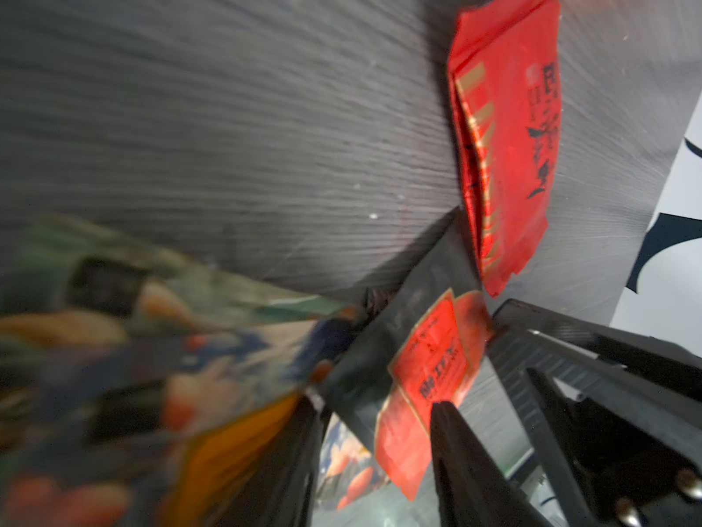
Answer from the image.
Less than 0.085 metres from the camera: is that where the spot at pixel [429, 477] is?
no

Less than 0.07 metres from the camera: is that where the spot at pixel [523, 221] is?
no

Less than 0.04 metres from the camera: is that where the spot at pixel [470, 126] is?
no

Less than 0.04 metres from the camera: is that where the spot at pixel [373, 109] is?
no

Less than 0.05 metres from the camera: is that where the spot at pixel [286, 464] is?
no

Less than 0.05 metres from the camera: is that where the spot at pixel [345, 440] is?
no

